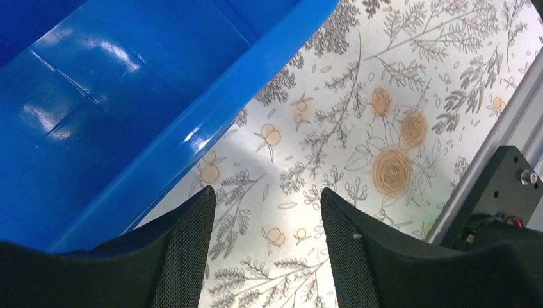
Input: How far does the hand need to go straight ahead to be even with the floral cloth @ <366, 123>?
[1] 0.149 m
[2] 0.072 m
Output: [2] 0.072 m
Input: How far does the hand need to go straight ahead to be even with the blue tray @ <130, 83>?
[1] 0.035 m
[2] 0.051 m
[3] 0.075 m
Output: [2] 0.051 m
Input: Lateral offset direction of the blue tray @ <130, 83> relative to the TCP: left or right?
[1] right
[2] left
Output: [2] left
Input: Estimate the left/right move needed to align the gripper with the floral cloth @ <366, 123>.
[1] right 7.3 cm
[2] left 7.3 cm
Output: [1] right 7.3 cm
